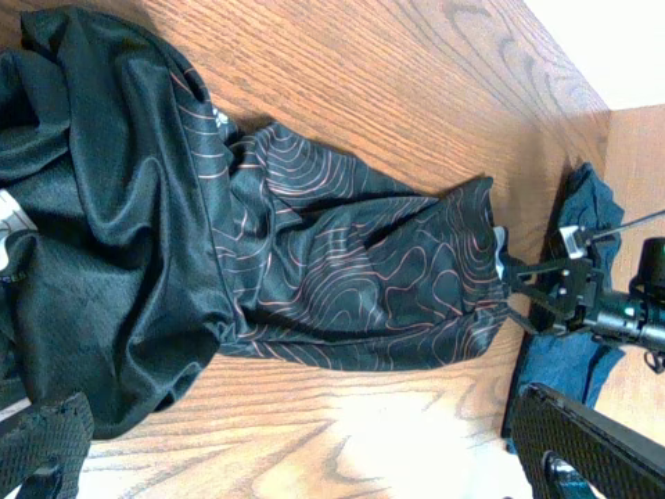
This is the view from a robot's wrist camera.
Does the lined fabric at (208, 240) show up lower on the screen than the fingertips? no
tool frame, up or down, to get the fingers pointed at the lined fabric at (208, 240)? down
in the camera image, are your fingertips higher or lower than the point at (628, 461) higher
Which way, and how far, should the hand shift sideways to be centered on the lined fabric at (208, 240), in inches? 2.1 left
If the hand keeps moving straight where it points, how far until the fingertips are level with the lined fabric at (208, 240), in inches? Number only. 6.3
